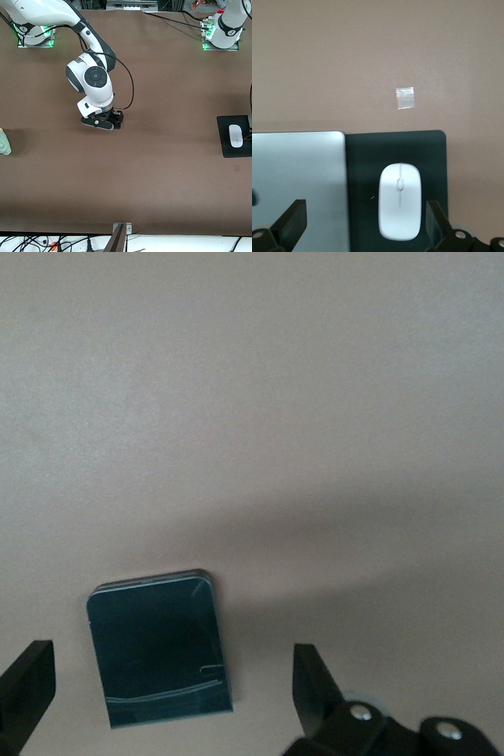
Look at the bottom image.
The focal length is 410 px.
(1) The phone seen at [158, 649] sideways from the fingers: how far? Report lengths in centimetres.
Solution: 1.4cm left.
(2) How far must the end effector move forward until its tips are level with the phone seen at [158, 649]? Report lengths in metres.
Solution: 0.062m.
